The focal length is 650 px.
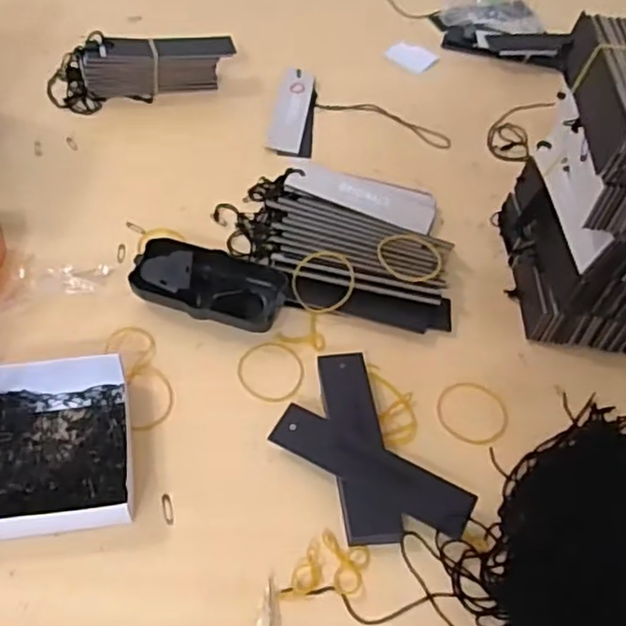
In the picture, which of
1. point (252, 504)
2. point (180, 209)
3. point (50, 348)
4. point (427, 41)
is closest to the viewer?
point (252, 504)

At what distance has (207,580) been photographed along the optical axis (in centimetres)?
35.9

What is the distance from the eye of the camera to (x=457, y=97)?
2.254 ft

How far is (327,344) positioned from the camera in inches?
18.56

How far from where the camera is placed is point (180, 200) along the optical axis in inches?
21.76

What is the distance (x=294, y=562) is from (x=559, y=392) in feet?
0.736

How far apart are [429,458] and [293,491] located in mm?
90

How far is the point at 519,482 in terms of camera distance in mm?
419

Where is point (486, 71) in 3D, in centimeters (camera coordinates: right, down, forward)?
(18.0, -25.5, 72.0)

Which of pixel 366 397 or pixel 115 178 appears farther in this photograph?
pixel 115 178

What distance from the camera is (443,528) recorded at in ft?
1.238

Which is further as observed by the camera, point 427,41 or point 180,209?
point 427,41

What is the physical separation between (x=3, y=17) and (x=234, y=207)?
14.42 inches

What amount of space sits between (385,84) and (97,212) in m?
0.335

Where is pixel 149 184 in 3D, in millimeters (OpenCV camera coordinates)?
(-145, -113, 562)

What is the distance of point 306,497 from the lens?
398 millimetres

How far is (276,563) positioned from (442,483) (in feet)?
0.361

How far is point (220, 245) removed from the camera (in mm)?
520

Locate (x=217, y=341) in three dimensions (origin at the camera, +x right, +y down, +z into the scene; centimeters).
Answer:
(-7.0, 2.1, 46.1)

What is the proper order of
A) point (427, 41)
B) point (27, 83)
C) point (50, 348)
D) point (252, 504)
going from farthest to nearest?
1. point (427, 41)
2. point (27, 83)
3. point (50, 348)
4. point (252, 504)

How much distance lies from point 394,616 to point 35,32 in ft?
2.127

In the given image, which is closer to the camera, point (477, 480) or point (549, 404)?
point (477, 480)

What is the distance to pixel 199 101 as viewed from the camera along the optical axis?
25.39 inches
